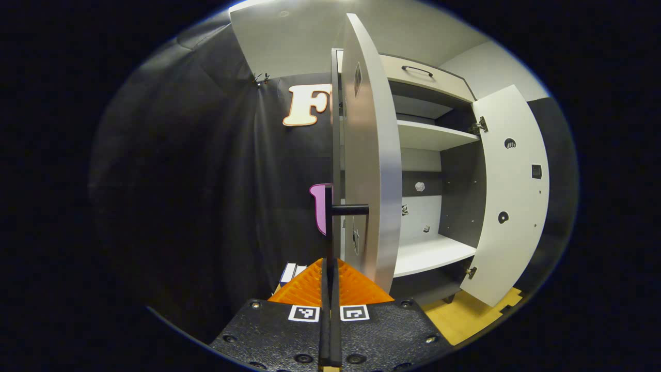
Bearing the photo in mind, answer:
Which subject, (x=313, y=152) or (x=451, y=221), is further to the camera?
(x=313, y=152)

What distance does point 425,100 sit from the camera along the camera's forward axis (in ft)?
1.420

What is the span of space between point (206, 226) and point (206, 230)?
15mm

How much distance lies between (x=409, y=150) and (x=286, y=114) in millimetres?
642

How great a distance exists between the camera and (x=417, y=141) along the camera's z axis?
502mm

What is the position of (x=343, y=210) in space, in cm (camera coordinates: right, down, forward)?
(1.0, 1.9, 12.4)

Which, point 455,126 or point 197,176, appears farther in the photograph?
point 455,126

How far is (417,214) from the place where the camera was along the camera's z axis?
2.110ft

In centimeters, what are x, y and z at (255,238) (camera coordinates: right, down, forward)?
(-35.8, 27.5, 70.7)

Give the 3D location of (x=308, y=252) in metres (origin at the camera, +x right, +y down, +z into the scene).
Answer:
(-0.116, 0.381, 0.800)

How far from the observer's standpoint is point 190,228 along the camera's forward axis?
31.5 centimetres

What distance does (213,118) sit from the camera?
389 mm

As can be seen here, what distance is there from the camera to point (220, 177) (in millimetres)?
496

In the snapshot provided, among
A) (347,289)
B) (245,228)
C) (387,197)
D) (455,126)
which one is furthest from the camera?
(245,228)

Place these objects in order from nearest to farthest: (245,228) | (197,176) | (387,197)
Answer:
(387,197)
(197,176)
(245,228)

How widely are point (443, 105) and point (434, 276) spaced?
2.694ft

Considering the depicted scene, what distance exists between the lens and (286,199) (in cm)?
78.4

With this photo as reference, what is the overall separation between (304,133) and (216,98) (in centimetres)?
47.9

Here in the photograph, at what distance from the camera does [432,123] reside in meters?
0.618

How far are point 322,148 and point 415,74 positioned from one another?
56.6 centimetres

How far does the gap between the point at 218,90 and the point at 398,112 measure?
71.1 cm

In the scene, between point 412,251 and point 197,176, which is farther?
point 412,251

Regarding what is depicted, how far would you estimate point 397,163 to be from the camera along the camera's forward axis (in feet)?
0.359
